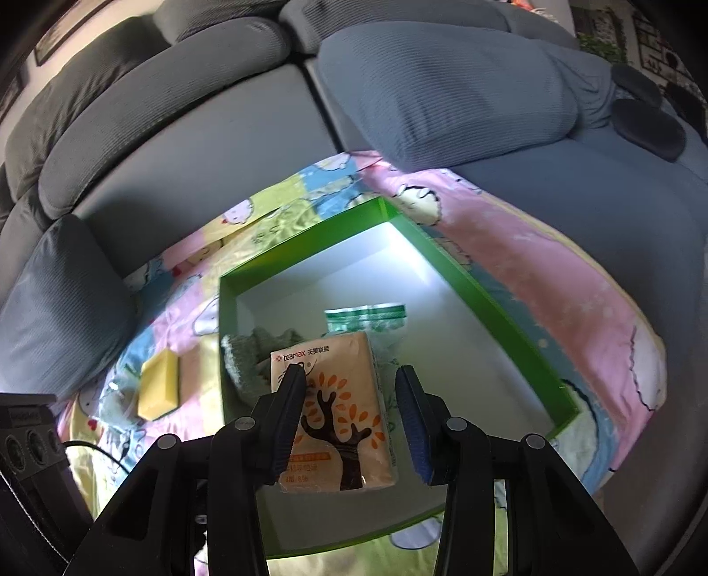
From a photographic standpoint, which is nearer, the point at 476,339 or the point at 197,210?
the point at 476,339

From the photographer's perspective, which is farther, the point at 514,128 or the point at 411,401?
the point at 514,128

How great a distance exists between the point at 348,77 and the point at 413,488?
581 millimetres

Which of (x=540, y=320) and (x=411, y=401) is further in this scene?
(x=540, y=320)

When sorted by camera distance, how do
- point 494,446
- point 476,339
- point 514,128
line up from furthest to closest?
1. point 514,128
2. point 476,339
3. point 494,446

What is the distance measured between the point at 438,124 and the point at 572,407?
17.92 inches

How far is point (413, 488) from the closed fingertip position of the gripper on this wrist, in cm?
11.0

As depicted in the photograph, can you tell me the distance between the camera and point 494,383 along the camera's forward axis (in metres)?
0.191

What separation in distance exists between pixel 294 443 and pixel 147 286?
616mm

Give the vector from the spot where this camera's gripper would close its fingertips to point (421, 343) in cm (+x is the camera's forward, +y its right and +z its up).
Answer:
(10.6, 6.0, 0.1)

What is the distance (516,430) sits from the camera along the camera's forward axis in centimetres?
16.1

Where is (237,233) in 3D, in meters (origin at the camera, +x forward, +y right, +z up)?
(0.534, -0.245, 0.148)

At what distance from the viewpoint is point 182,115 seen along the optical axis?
0.401 metres

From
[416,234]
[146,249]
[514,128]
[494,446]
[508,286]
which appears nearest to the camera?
[494,446]

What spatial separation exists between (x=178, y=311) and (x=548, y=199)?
65.6 cm

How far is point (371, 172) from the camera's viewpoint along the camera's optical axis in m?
0.553

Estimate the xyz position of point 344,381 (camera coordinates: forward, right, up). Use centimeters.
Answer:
(11.8, -0.4, -3.5)

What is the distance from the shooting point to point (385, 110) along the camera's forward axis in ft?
1.221

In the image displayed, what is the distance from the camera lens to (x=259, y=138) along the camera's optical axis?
486 mm

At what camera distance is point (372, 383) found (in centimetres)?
11.5

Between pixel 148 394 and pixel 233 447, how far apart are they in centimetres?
30.9

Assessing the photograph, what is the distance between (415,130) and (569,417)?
1.450 ft

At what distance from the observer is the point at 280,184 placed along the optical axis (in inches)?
20.65

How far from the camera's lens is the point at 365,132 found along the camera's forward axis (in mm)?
437

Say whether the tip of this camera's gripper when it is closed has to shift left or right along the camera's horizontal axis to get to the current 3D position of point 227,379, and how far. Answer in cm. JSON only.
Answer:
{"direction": "left", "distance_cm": 9.6}

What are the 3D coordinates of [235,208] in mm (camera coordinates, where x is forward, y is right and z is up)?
(520, -250, 203)

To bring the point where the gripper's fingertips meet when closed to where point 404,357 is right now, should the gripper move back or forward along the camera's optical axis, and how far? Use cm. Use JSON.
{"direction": "forward", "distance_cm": 10.3}
